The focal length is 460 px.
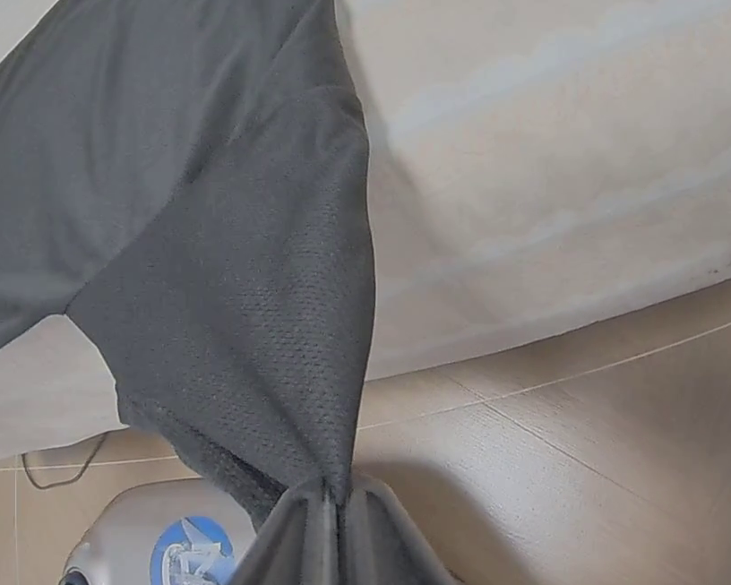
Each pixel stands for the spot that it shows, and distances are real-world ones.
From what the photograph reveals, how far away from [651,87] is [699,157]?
3.7 centimetres

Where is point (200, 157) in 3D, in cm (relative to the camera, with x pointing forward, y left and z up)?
(19.6, 7.5, 6.1)

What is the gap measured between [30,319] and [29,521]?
0.89 m

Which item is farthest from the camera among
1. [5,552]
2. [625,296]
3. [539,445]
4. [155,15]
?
[5,552]

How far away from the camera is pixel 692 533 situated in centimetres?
41.2

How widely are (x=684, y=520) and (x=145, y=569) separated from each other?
534 mm

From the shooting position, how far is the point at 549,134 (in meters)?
0.17

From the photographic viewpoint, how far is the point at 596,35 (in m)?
0.16

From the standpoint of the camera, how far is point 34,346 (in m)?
0.28

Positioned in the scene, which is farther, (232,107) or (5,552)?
(5,552)

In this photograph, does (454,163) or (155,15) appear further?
(155,15)

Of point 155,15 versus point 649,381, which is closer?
point 155,15

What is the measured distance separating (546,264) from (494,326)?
5.7cm

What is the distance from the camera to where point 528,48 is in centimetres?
16.7

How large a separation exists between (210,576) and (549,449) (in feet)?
1.26

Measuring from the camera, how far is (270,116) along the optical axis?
0.591 ft

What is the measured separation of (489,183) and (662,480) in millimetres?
458

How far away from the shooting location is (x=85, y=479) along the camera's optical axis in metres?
0.77

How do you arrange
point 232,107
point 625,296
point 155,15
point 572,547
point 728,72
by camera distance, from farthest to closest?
point 572,547 > point 155,15 > point 625,296 > point 232,107 > point 728,72

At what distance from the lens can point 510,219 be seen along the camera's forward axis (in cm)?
18.9

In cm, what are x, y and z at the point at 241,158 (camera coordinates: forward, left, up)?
(17.9, 5.0, 5.4)

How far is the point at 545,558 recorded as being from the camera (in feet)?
1.54

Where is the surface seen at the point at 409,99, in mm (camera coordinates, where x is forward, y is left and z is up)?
(182, -19, 79)
